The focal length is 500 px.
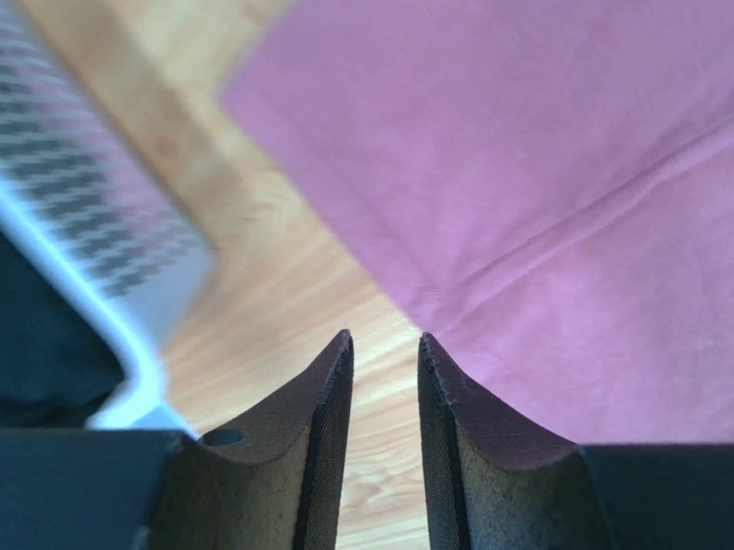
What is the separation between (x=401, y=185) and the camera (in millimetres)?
252

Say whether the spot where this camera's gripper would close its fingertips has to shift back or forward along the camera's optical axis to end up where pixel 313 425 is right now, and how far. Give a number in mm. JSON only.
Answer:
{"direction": "back", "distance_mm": 69}

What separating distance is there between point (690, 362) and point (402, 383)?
0.523 feet

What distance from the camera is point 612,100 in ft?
0.657

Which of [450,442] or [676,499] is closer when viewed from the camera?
[676,499]

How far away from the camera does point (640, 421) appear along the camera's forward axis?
266mm

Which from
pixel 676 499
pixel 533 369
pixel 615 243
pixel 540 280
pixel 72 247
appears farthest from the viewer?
pixel 533 369

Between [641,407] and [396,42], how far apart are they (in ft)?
0.741

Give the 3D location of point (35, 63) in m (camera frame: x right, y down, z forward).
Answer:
(-0.170, -0.109, 0.261)

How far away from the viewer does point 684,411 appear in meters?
0.254

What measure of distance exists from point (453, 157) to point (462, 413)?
17.2cm

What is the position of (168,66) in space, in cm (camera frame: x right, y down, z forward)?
(-10.5, -11.0, 26.7)

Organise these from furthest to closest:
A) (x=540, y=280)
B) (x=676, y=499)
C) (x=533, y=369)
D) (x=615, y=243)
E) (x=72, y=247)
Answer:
(x=533, y=369) → (x=540, y=280) → (x=615, y=243) → (x=72, y=247) → (x=676, y=499)

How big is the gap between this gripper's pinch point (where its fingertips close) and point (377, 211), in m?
0.127

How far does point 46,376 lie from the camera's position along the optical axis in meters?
0.245

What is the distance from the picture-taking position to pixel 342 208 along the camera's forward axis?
0.886ft

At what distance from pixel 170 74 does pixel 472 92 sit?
0.162 m

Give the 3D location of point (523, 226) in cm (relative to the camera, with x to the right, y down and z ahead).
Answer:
(7.6, -2.4, 23.9)

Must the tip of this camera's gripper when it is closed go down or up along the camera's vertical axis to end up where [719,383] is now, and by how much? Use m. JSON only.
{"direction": "down", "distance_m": 0.034}

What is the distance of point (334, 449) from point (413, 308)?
18.6 centimetres

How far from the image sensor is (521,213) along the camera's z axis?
0.236 m

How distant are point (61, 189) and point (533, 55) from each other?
21.3cm

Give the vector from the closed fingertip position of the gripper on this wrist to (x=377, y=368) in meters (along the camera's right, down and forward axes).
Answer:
(0.002, 0.039, 0.167)

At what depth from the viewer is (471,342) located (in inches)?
11.08

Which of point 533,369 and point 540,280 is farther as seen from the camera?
point 533,369

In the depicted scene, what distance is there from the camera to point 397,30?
21.8 centimetres

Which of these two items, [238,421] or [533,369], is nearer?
[238,421]
